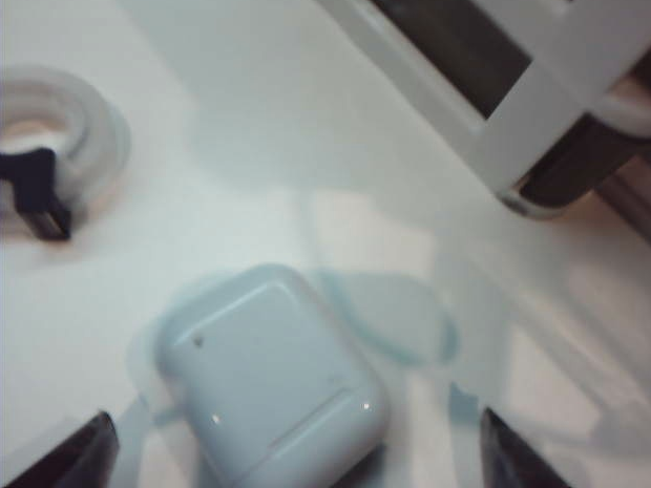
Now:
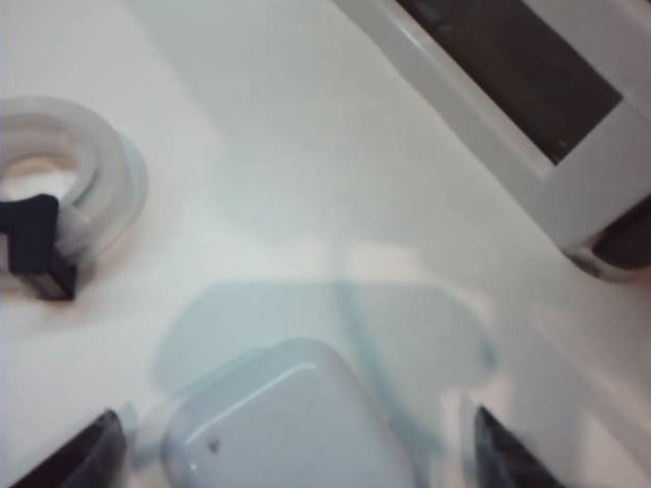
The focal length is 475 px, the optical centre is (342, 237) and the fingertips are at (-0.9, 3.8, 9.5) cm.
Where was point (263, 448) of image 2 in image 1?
[239, 345]
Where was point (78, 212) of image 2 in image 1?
[71, 165]
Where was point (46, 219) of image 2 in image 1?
[46, 168]
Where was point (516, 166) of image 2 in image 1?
[454, 122]
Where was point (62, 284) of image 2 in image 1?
[60, 225]
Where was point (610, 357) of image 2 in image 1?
[535, 280]
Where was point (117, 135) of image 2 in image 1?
[103, 101]
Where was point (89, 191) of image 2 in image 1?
[80, 147]
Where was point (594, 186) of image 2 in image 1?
[516, 135]
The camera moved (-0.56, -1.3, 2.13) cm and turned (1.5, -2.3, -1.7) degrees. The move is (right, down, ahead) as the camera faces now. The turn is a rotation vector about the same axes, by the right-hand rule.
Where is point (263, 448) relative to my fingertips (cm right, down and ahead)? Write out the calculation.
In image 1: (239, 345)
Lens distortion: small
With the camera's turn undone = (239, 345) rotated by (-1.5, 2.3, 1.7) degrees = (255, 354)
Shift in y = 354 - 448 = -94 px
Pixels from centre = 354 - 237 = 117 px
Depth = (focal length * move down - pixels from centre * move ahead) / shift = (475 * (-1.3) - 117 * 2.13) / (-94) = (-617.5 - 249.21) / (-94) = -866.71 / (-94) = 9.2 cm
Right of the camera = (x - centre x) * depth / focal length = (263 - 342) * 9.2 / 475 = -1.5 cm
Down from the camera = (y - centre y) * depth / focal length = (448 - 237) * 9.2 / 475 = 4.1 cm
Offset = (right, down, depth) - fingertips = (-1.5, 4.1, 9.2) - (-0.9, 3.8, 9.5) = (-0.6, 0.3, -0.3) cm
If I closed now, would that point be between the fingertips? yes
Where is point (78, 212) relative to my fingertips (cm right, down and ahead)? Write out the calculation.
In image 1: (71, 165)
Lens distortion: small
With the camera's turn undone = (71, 165) rotated by (-1.5, 2.3, 1.7) degrees = (99, 172)
Shift in y = 172 - 212 = -40 px
Pixels from centre = 172 - 237 = -65 px
Depth = (focal length * move down - pixels from centre * move ahead) / shift = (475 * (-1.3) - (-65) * 2.13) / (-40) = (-617.5 - (-138.45)) / (-40) = -479.05 / (-40) = 12.0 cm
Right of the camera = (x - centre x) * depth / focal length = (78 - 342) * 12.0 / 475 = -6.7 cm
Down from the camera = (y - centre y) * depth / focal length = (212 - 237) * 12.0 / 475 = -0.6 cm
Offset = (right, down, depth) - fingertips = (-6.7, -0.6, 12.0) - (-0.9, 3.8, 9.5) = (-5.8, -4.4, 2.5) cm
If I closed now, would that point be between the fingertips? no
